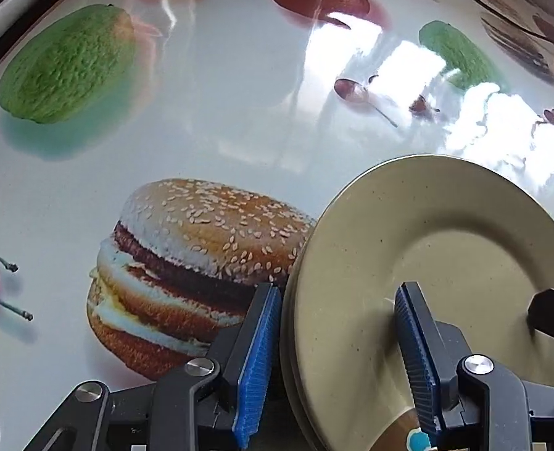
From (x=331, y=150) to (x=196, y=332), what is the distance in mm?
103

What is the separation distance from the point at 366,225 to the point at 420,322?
44 millimetres

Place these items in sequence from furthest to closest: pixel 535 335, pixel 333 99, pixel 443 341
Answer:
pixel 333 99 > pixel 535 335 > pixel 443 341

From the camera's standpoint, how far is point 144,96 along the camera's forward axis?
0.17m

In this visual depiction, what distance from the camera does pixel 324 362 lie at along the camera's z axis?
0.10 metres

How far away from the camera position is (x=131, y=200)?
145 millimetres

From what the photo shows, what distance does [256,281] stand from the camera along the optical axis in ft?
0.47

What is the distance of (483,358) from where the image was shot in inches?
2.93

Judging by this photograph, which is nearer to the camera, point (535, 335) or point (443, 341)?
point (443, 341)

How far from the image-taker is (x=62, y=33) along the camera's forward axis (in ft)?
0.56

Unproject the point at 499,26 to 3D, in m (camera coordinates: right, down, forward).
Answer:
(0.230, -0.210, 0.309)

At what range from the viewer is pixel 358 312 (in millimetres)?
115

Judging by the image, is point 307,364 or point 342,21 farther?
point 342,21

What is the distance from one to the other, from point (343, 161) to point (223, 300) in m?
0.09

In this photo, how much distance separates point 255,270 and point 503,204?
111 mm

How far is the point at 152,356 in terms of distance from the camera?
0.403ft

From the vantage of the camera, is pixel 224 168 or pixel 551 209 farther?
pixel 551 209

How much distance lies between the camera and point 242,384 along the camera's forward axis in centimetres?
7.7

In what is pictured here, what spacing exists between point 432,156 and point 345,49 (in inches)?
4.31

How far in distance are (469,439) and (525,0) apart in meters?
0.59

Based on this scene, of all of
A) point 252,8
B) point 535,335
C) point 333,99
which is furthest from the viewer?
point 252,8

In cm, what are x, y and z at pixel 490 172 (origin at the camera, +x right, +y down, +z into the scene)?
(9.4, -2.3, 14.8)

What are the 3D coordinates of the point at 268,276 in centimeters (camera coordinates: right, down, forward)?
(-0.4, 1.9, 14.4)
